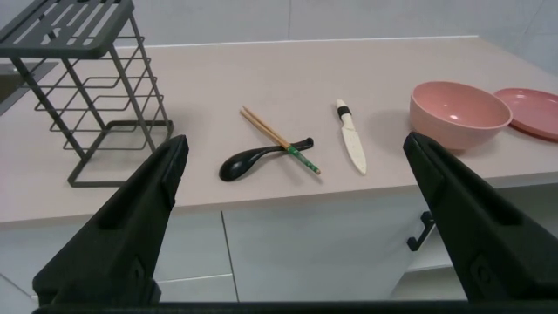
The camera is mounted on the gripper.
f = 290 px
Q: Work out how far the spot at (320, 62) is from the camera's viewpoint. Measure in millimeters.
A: 738 millimeters
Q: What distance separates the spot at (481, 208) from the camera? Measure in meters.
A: 0.085 meters
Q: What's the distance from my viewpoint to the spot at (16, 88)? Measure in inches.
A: 24.3 inches
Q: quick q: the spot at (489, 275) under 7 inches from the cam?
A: yes
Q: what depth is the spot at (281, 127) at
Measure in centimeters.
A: 51.4 centimeters
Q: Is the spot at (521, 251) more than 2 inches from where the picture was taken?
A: yes
